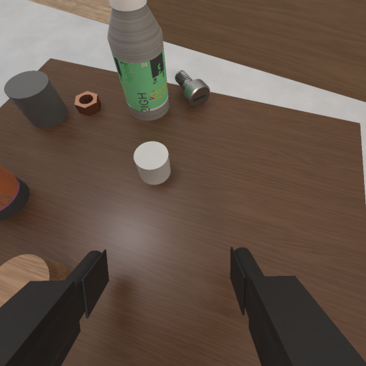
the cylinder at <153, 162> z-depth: 20.0 cm
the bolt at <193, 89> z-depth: 24.8 cm
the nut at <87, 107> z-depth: 26.0 cm
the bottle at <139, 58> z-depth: 19.7 cm
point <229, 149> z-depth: 24.1 cm
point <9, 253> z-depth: 19.3 cm
